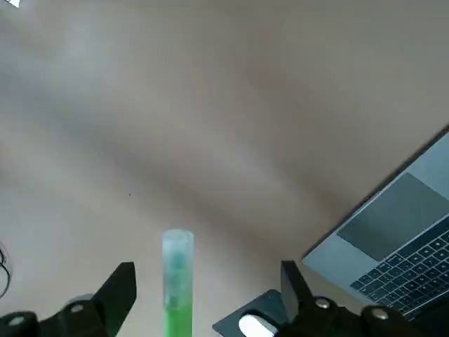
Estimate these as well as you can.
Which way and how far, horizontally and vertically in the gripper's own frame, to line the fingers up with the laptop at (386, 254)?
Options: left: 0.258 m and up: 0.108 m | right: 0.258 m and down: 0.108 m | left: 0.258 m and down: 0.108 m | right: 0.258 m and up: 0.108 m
right: 0.258 m and down: 0.108 m
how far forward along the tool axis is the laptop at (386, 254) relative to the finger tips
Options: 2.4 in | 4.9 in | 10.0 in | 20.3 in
10.0 in
